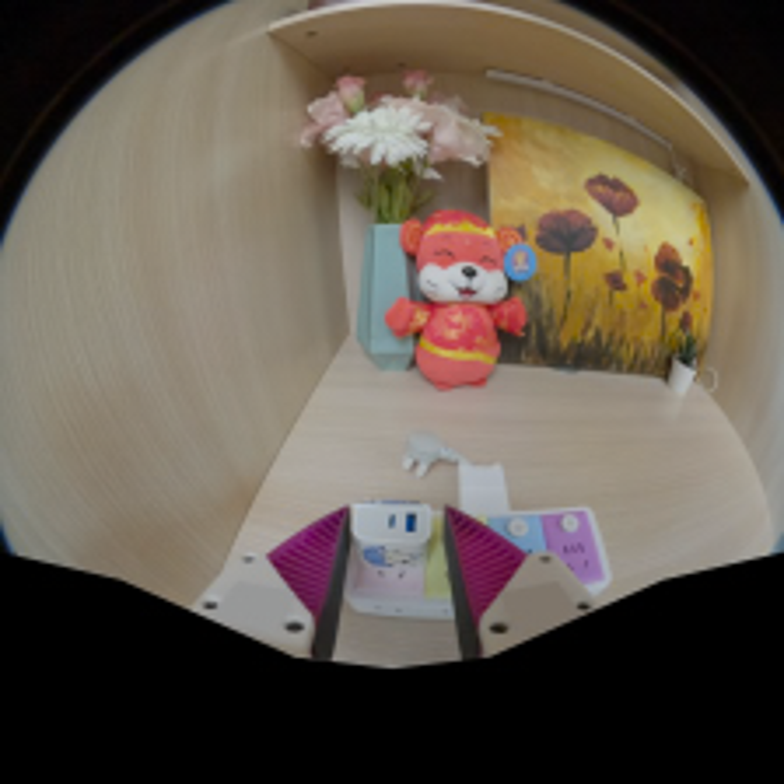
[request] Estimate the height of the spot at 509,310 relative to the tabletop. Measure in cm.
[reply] ~10.1 centimetres
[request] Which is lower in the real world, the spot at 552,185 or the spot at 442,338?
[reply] The spot at 442,338
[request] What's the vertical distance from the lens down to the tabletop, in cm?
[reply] ~22.8 centimetres
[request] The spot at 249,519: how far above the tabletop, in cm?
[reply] ~0.0 centimetres
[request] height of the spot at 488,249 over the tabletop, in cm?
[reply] ~17.6 centimetres
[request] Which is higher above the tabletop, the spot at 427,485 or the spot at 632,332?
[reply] The spot at 632,332
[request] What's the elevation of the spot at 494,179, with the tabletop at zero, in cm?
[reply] ~27.3 centimetres
